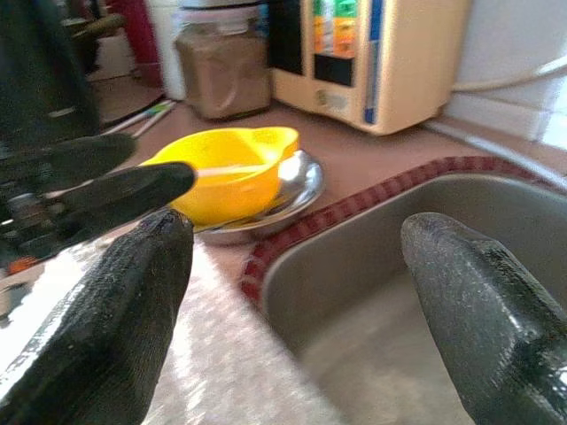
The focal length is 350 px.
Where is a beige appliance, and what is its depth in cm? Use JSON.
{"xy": [368, 64], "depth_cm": 36.8}
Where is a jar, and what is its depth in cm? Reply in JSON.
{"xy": [221, 49], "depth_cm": 45.8}
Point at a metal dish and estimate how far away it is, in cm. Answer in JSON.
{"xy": [299, 173], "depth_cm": 31.5}
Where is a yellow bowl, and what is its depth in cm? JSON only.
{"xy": [229, 197], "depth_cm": 26.0}
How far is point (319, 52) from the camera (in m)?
0.417
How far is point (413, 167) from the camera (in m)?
0.375
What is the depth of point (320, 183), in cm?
30.3
